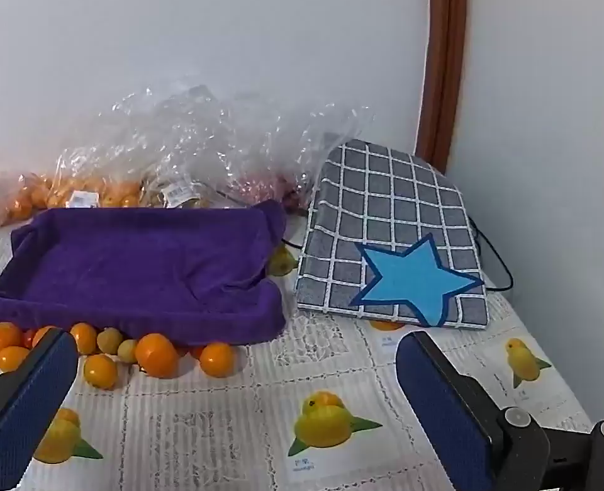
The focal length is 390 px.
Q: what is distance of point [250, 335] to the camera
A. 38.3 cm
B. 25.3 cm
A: A
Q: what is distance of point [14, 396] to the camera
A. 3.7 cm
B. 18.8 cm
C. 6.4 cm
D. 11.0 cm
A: C
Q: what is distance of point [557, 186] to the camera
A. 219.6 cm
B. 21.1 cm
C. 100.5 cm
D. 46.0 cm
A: D
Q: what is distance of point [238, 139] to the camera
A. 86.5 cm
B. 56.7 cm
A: B
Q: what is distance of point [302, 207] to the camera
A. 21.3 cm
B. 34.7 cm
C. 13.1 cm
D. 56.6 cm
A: D
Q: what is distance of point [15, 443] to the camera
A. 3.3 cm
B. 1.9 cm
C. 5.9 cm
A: C
